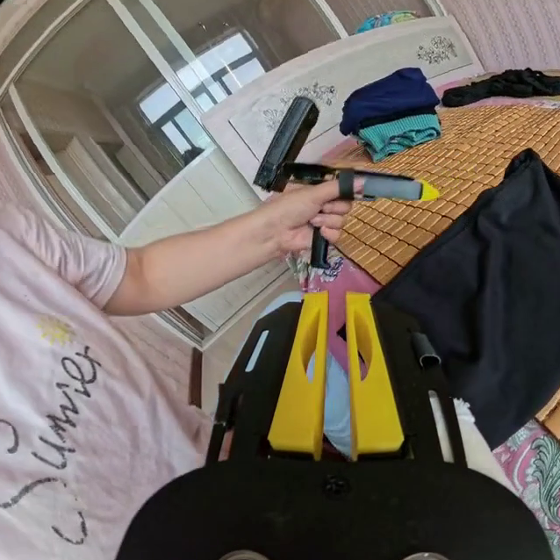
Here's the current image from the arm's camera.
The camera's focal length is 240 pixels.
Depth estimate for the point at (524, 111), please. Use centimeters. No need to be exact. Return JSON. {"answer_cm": 42}
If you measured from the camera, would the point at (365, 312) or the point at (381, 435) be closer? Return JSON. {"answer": "point at (381, 435)"}
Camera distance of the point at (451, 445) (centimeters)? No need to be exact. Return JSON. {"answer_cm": 4}
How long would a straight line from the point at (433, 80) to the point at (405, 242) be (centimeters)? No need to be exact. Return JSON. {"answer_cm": 168}
